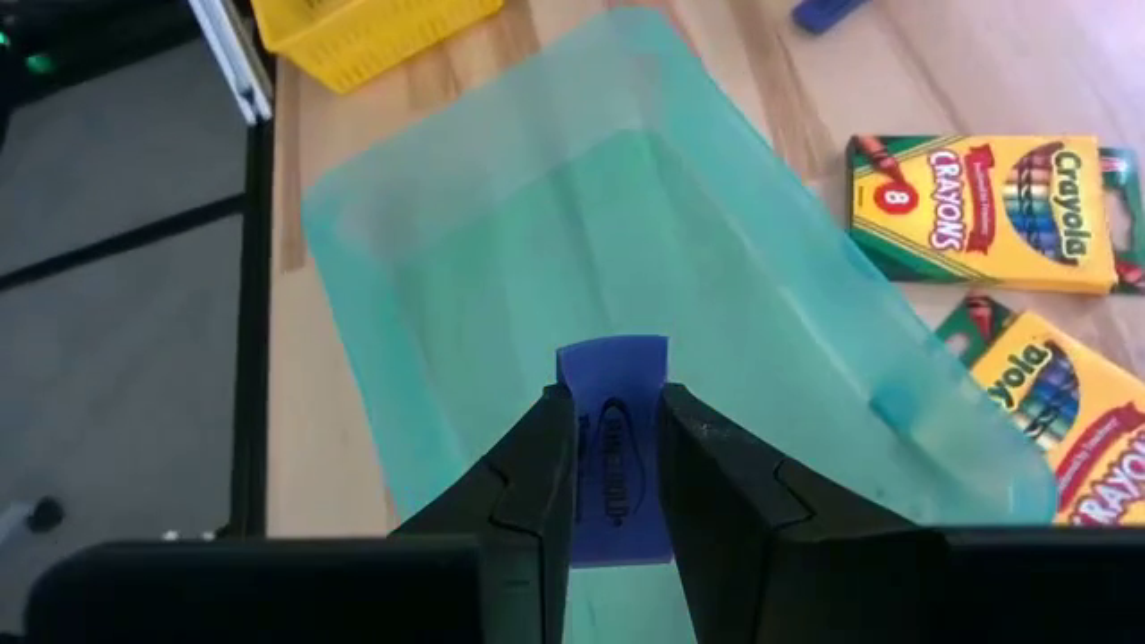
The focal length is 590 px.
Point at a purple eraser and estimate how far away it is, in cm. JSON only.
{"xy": [610, 367], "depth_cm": 10.7}
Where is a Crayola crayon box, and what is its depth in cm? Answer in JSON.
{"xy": [975, 206], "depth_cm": 24.8}
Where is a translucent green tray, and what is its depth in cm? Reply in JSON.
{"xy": [582, 211], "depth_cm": 30.6}
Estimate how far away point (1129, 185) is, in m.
0.245
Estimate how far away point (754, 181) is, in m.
0.256
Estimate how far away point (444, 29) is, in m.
0.367
